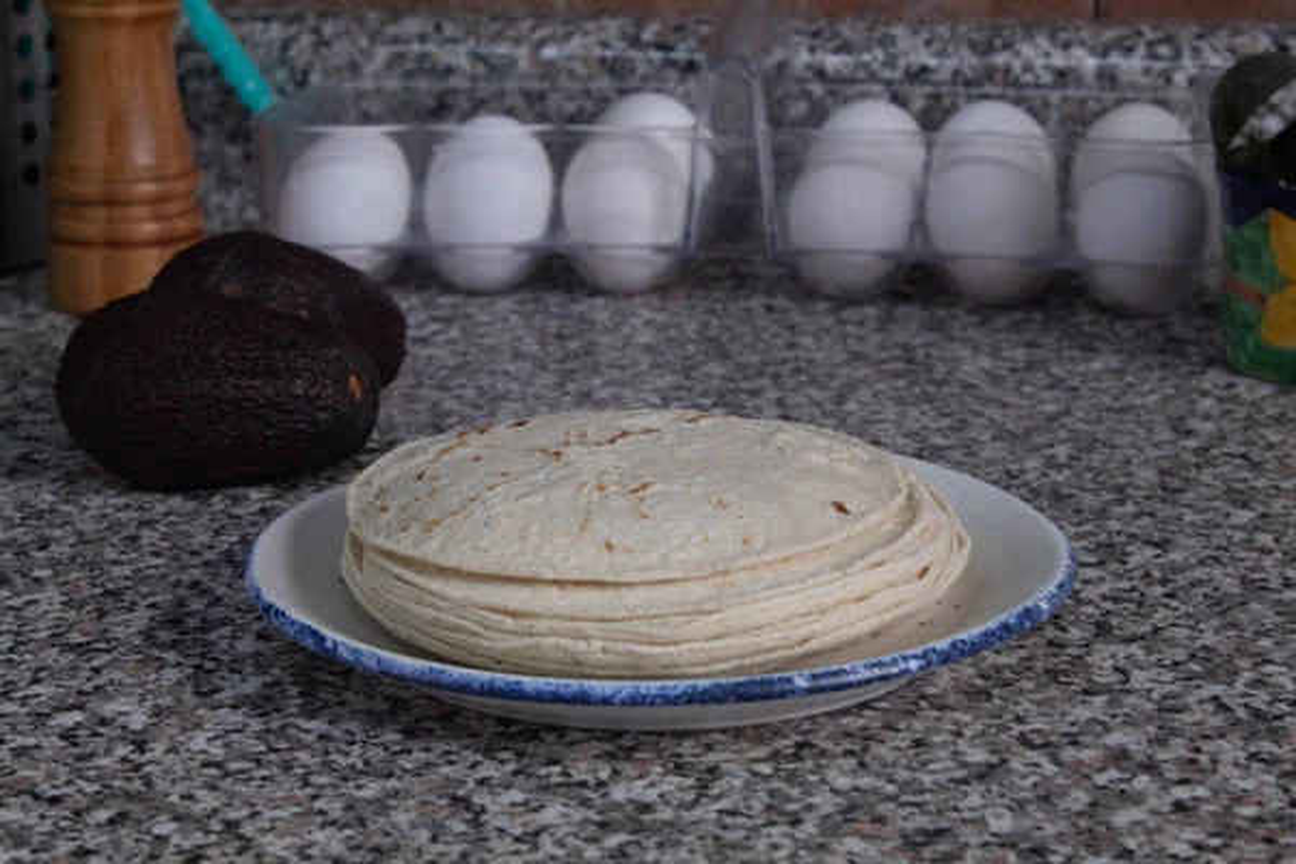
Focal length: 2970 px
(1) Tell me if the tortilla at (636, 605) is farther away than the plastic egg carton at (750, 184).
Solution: no
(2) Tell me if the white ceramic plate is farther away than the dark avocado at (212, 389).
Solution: no
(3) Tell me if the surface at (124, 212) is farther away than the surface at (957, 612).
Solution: yes
